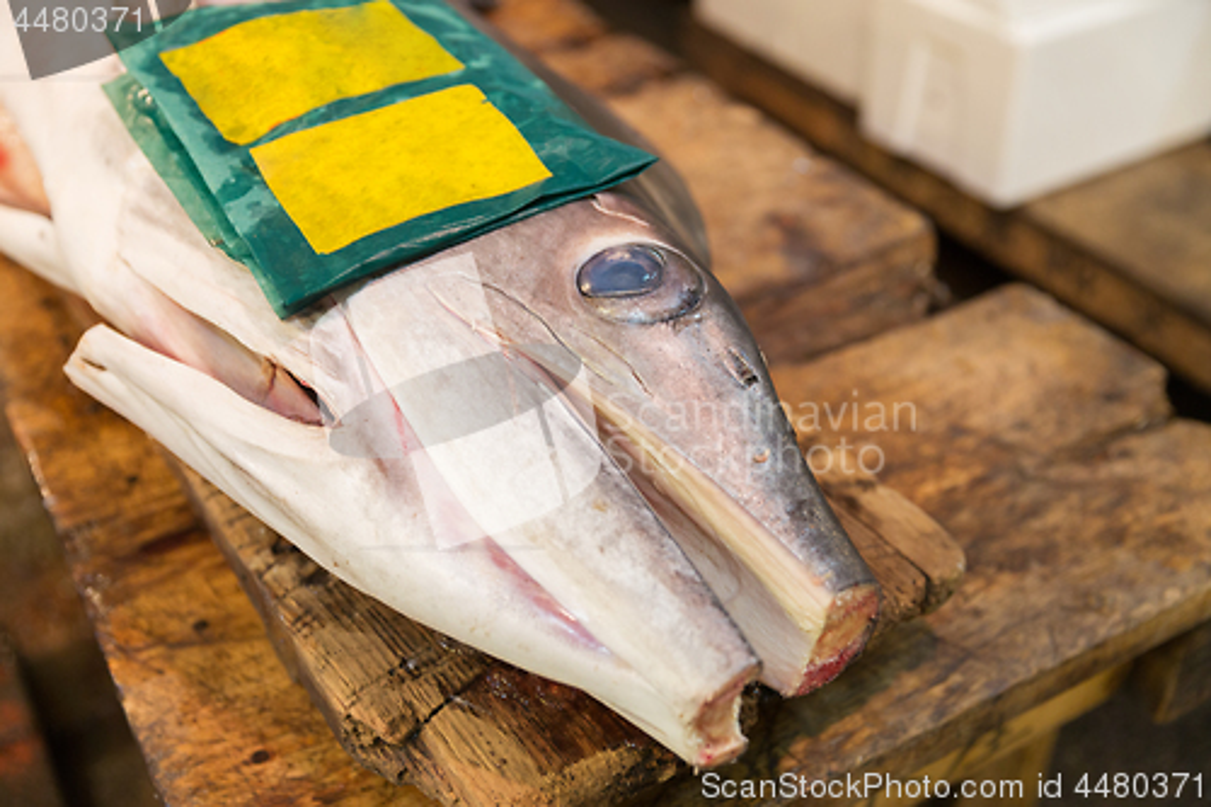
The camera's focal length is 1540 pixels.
the yellow sticker @ 395,166 end-to-end length = 6.3 inches.
distance camera to the wooden board @ 485,699 = 36.6 inches.
